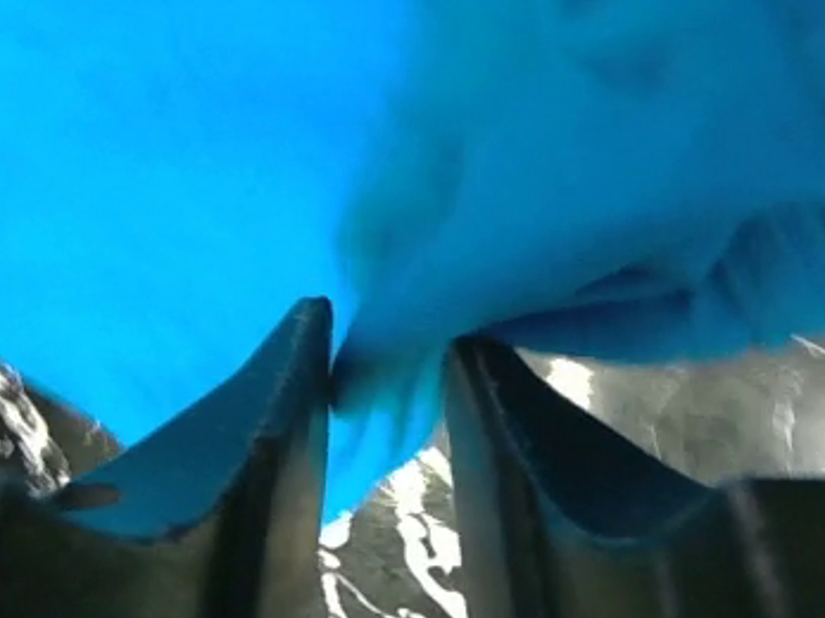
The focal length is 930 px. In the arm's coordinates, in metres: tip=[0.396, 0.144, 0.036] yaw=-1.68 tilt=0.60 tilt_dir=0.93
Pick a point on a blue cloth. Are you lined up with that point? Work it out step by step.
Blue cloth: pixel (391, 402)
Going straight down, the gripper lands at: (383, 316)
Offset right in the picture ≈ 0.004 m
Offset up in the picture ≈ -0.012 m
Picture right, in the arm's axes = (cos(yaw), sin(yaw)) = (cos(-1.68), sin(-1.68)) = (-0.109, -0.994)
Picture up, in the arm's axes = (-sin(yaw), cos(yaw)) = (0.994, -0.109)
Move = offset right · picture right + offset up · picture up = 0.004 · (-0.109, -0.994) + (-0.012) · (0.994, -0.109) = (-0.012, -0.003) m
Target = tip + move = (0.396, 0.144) + (-0.012, -0.003) = (0.384, 0.141) m
Length of the move = √((-0.012)² + (-0.003)²) = 0.012 m
Lined up (within 0.02 m)? 0.012 < 0.02, so yes
